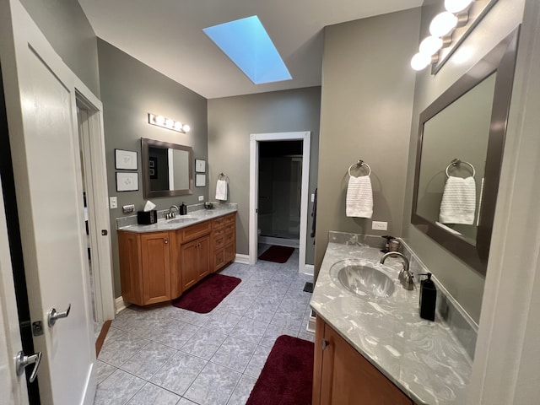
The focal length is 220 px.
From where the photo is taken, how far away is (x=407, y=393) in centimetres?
66

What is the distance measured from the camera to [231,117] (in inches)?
137

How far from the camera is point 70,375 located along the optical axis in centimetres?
104

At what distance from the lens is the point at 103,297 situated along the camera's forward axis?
2154 mm

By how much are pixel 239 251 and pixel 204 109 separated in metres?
2.41

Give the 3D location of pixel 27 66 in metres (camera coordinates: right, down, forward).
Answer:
(-0.83, -0.47, 0.75)

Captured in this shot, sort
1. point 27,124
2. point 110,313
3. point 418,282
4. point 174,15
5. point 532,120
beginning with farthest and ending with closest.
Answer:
point 110,313 > point 174,15 > point 418,282 > point 27,124 > point 532,120

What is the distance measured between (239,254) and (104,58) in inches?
118

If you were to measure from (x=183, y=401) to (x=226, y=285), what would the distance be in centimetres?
151

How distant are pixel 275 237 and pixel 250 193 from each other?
1.76 m

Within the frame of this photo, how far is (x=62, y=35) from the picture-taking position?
133cm

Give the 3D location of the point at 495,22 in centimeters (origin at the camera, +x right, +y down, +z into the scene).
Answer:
(86, -68, 82)

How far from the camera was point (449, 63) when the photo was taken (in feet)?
3.85

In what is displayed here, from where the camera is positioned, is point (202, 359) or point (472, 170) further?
point (202, 359)

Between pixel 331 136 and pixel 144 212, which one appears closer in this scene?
pixel 331 136

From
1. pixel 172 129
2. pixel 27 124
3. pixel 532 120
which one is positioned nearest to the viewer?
pixel 532 120

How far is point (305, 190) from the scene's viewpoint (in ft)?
10.4

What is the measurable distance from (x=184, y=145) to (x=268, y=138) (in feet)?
4.07

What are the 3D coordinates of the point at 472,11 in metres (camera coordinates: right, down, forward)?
(0.92, -0.87, 0.99)

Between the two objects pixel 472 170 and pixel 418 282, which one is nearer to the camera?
pixel 472 170

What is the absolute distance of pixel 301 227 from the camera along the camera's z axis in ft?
10.6

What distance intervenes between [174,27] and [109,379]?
282 cm

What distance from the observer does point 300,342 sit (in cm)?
193
